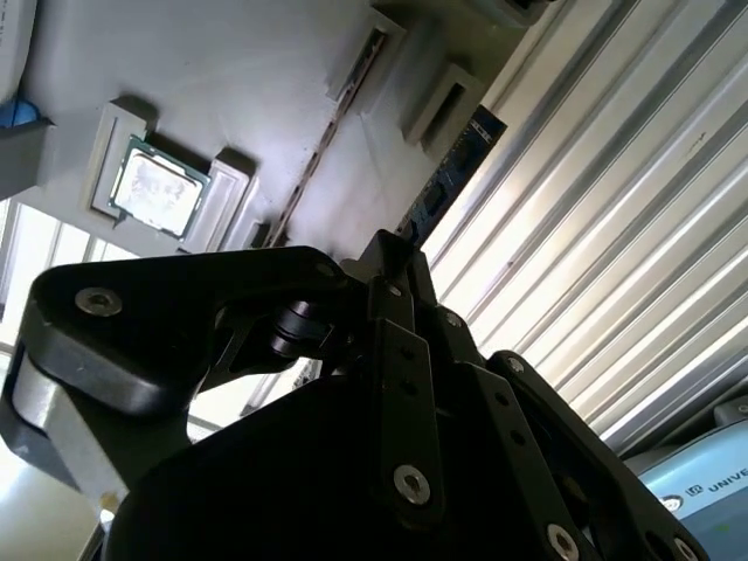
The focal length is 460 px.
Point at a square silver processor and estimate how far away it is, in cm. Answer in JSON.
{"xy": [157, 192], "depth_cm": 20.6}
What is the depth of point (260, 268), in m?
0.100
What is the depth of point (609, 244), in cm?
24.1
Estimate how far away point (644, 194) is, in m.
0.227
